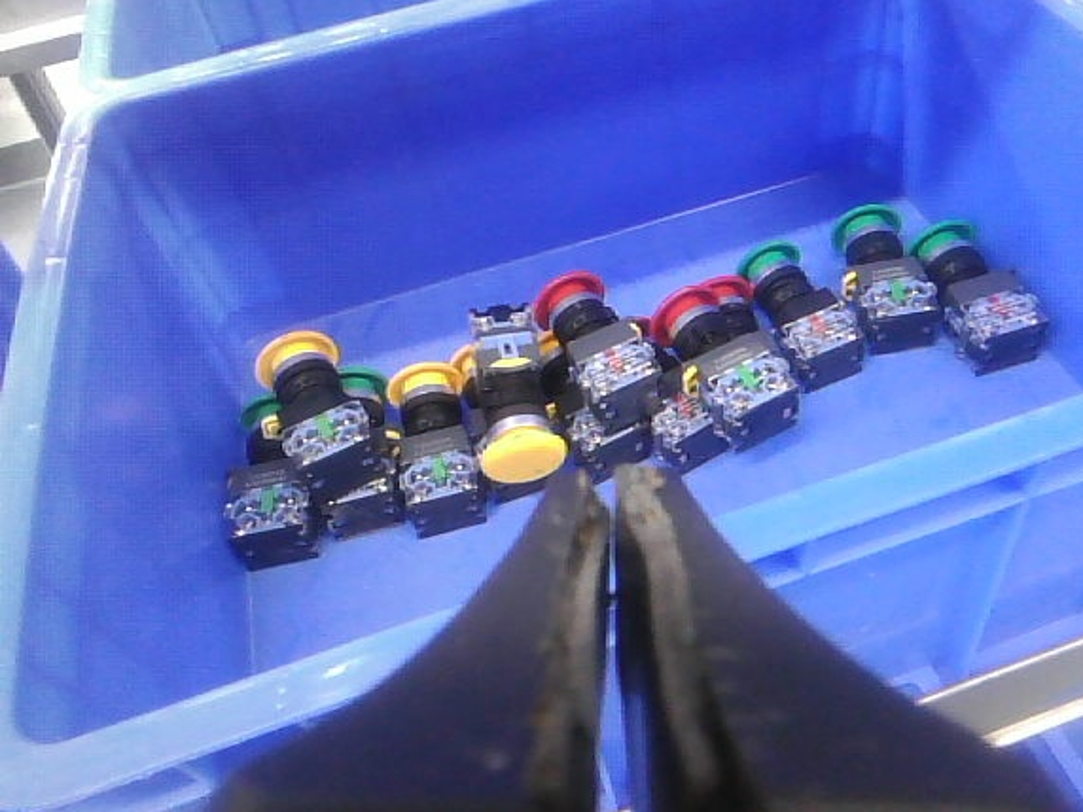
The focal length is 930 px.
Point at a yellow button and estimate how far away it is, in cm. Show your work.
Pixel: (527, 451)
Opposite edges: (482, 468), (563, 441)
Apparent span = √((563 - 482)² + (468 - 441)²) = 85 px
Actual span ≈ 3.7 cm
Distance = focal length · actual span / apparent span = 930 · 3.7 / 85 = 40.5 cm
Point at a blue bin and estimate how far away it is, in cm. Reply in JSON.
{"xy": [633, 116], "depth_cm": 50.7}
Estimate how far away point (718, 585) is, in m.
0.088
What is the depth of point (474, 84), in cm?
46.5
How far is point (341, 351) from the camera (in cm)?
51.7
